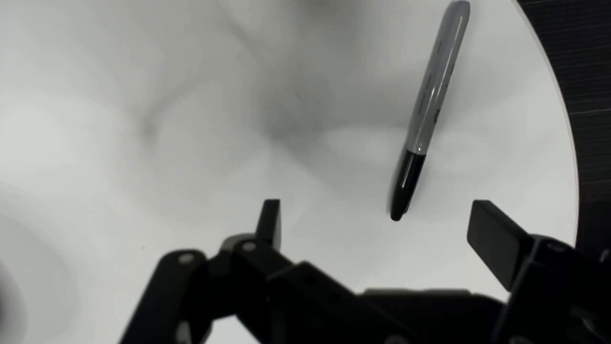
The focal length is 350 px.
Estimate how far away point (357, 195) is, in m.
0.246
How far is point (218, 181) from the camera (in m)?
0.244
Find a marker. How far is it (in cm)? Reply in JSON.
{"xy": [427, 110], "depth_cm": 21.8}
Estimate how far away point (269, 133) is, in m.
0.229
